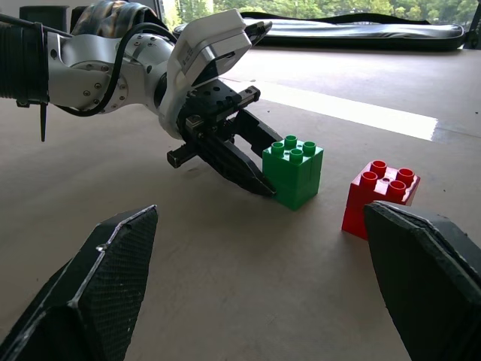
[request] Depth of the small green studded brick from the viewer? Measure in centimeters.
[reply] 20.2
[request] will need to grip the small green studded brick, how wide is it
Measure in centimeters.
[reply] 4.4
[request] Report the depth value at the red cube. Measure in centimeters.
[reply] 18.1
